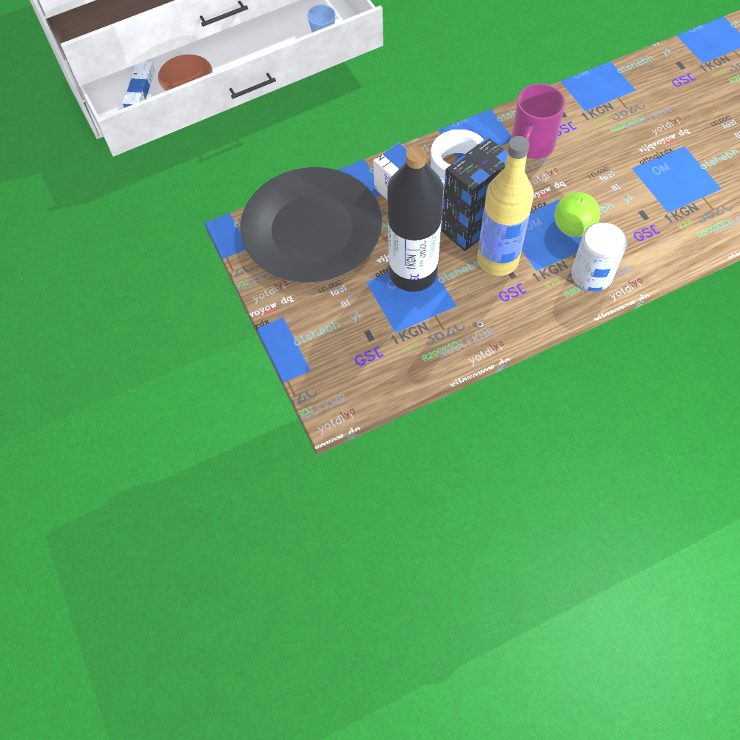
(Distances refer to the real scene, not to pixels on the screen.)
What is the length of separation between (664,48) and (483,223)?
26.94 inches

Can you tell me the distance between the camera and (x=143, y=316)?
2.292m

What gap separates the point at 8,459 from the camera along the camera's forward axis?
2.113 m

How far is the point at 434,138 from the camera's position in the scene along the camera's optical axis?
166.2 centimetres

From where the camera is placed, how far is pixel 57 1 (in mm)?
2158

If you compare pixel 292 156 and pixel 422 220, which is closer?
pixel 422 220

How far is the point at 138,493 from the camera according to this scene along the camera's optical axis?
2.061m

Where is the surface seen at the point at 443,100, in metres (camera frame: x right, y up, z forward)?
(0.229, 0.841, 2.617)

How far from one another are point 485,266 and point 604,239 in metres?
0.213

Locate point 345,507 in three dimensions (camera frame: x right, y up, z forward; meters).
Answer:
(-0.058, -0.332, 2.029)

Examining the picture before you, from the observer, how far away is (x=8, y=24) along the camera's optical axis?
9.292ft

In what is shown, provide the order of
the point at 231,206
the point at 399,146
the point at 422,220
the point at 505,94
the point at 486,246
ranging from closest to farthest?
the point at 422,220, the point at 486,246, the point at 399,146, the point at 231,206, the point at 505,94

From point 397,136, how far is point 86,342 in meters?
1.100

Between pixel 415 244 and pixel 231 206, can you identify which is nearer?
pixel 415 244

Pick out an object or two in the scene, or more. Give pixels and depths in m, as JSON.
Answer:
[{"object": "box", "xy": [470, 192], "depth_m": 1.391}, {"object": "bottle", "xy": [414, 223], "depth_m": 1.322}]

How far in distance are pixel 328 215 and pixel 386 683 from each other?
102.0 centimetres

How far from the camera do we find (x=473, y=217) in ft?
4.788

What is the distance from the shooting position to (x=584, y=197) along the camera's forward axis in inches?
58.80
